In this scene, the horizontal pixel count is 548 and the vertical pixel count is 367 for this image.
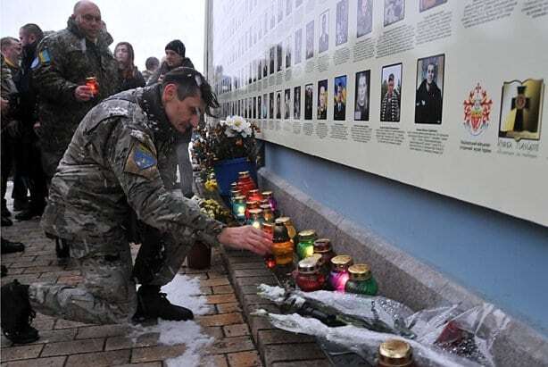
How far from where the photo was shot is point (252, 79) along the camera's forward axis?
18.4 ft

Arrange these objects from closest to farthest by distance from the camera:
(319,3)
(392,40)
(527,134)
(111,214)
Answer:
(527,134), (392,40), (111,214), (319,3)

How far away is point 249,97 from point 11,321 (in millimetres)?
3899

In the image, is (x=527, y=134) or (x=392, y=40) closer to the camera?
(x=527, y=134)

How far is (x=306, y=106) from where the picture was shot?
342 centimetres

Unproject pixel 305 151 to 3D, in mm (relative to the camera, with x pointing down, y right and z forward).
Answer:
(-225, 221, 3453)

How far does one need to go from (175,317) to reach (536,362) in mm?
1870

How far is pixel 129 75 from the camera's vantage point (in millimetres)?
6082

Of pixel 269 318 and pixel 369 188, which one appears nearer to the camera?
pixel 269 318

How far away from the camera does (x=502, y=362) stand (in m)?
1.57

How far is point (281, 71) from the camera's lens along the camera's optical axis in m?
4.13

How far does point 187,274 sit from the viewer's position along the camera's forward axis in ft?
11.7

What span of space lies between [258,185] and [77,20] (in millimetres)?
2225

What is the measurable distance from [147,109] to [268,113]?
237 cm

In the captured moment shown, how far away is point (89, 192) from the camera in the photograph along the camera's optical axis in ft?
8.10

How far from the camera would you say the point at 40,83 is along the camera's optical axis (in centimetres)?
390

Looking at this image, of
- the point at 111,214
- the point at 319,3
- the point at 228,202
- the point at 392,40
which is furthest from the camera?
the point at 228,202

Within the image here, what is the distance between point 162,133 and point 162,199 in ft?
1.33

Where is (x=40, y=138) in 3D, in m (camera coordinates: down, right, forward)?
(-0.38, -2.01, 4.26)

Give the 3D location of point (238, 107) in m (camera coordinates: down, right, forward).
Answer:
(-1.03, -0.48, 6.73)

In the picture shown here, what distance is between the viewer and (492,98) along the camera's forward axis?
5.06 feet

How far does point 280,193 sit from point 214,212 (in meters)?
0.63

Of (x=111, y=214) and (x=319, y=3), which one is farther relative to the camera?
(x=319, y=3)
